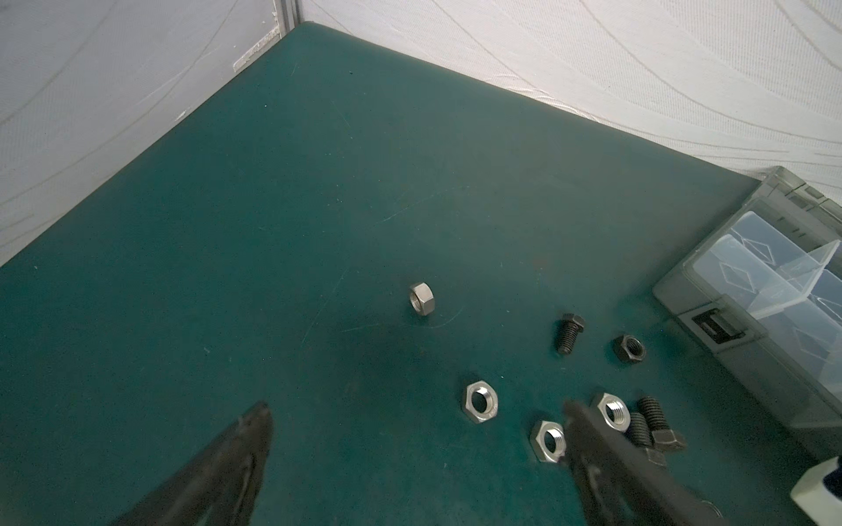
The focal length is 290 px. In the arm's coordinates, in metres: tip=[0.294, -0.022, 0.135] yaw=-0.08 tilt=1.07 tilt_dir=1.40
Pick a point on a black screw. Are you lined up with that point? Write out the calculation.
Black screw: pixel (569, 335)
Going straight down, the gripper lands at: (382, 447)
Gap right in the picture ≈ 0.152 m
Gap up in the picture ≈ 0.076 m
Picture right, in the arm's axes = (cos(yaw), sin(yaw)) = (cos(-0.08), sin(-0.08)) = (0.997, -0.080)
Picture up, in the arm's axes = (-sin(yaw), cos(yaw)) = (0.080, 0.997)
Move = gap right × picture right + gap up × picture up = 0.152 × (0.997, -0.080) + 0.076 × (0.080, 0.997) = (0.158, 0.064) m
New position = tip + move = (0.294, -0.022) + (0.158, 0.064) = (0.452, 0.042) m
Length of the move = √(0.158² + 0.064²) = 0.170 m
Lined up (within 0.02 m)? 0.170 ≥ 0.02, so no
